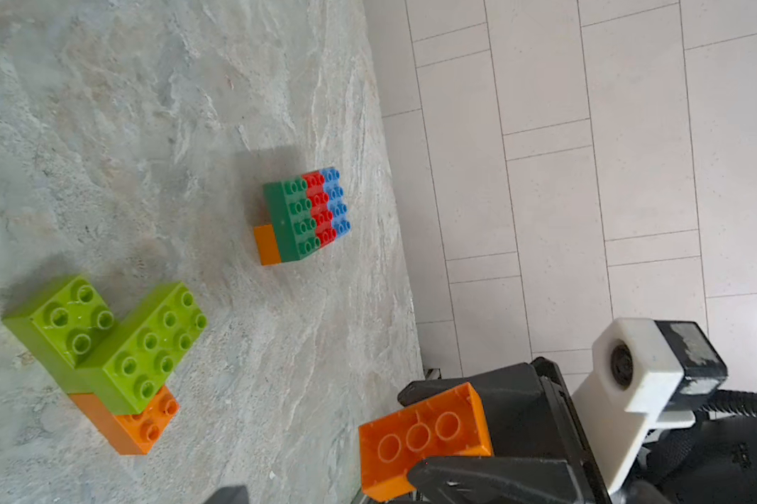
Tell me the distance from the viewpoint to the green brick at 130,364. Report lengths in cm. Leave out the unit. 23.9
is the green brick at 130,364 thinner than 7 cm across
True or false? true
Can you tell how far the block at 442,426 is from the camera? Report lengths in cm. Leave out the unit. 22.3
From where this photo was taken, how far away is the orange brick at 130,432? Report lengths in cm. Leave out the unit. 25.4
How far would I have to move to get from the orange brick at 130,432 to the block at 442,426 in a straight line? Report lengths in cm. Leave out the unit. 16.9
